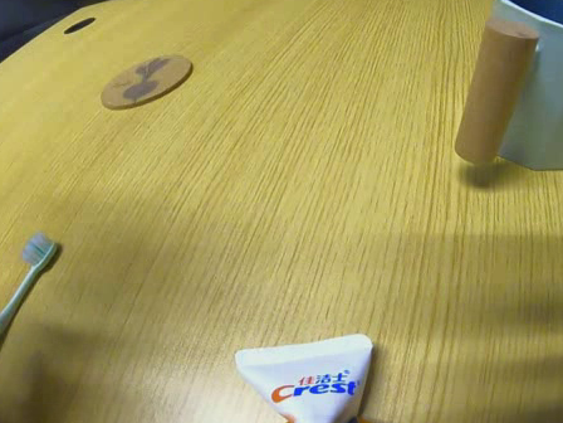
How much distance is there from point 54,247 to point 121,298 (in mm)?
62

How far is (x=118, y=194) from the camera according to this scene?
0.23m

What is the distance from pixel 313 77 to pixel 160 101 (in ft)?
0.37

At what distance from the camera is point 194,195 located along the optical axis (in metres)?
0.21

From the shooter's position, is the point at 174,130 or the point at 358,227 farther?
the point at 174,130

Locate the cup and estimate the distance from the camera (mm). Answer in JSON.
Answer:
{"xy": [561, 96], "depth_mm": 153}

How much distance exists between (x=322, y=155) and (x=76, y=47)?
41.0 cm

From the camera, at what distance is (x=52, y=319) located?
0.18 m

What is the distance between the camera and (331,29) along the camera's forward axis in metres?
0.33

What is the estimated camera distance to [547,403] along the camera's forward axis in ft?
0.38

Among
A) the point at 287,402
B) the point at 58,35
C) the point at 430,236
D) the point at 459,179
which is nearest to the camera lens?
the point at 287,402

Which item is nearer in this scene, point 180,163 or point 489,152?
point 489,152

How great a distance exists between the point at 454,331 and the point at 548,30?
15.6 cm

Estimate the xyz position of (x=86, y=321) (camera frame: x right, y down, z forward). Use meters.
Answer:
(-0.096, 0.057, 0.173)

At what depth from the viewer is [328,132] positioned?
23.2cm

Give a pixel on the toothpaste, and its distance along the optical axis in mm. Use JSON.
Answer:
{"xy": [312, 385], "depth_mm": 126}

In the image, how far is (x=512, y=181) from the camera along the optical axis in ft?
0.62

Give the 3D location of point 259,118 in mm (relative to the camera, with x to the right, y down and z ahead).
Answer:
(-15, -67, 250)

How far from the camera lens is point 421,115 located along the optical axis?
23.4cm
